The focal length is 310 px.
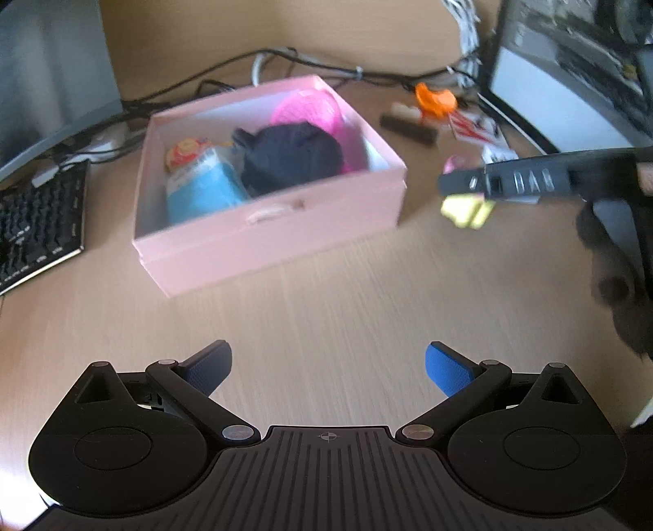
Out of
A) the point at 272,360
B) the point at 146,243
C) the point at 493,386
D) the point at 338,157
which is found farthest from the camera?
the point at 338,157

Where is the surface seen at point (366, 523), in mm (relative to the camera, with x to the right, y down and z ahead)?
(6, 42, 37)

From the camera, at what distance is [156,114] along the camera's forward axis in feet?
0.877

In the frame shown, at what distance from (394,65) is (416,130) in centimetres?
17.6

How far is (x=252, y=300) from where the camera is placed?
0.224m

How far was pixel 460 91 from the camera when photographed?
0.435m

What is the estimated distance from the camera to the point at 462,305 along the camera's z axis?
221 millimetres

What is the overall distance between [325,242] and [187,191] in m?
0.120

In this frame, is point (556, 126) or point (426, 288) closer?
point (426, 288)

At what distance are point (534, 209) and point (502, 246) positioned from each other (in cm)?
8.9

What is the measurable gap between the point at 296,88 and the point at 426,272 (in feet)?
0.803

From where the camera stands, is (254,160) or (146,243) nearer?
(146,243)

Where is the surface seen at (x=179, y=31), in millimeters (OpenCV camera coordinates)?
(-202, -323, 284)

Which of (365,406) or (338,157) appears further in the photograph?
(338,157)

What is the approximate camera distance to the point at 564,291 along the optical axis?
0.741ft

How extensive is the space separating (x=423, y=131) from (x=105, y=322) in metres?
0.393

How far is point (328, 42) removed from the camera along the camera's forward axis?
36.0 centimetres

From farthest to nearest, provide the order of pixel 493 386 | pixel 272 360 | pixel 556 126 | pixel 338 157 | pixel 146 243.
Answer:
pixel 556 126 → pixel 338 157 → pixel 272 360 → pixel 146 243 → pixel 493 386

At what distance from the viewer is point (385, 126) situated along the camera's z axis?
1.137 ft

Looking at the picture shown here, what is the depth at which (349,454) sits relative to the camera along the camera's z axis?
0.179 feet

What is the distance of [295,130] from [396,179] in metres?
0.088

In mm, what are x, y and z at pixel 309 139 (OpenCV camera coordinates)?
(-14, -100, 222)

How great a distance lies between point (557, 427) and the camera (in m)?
0.050
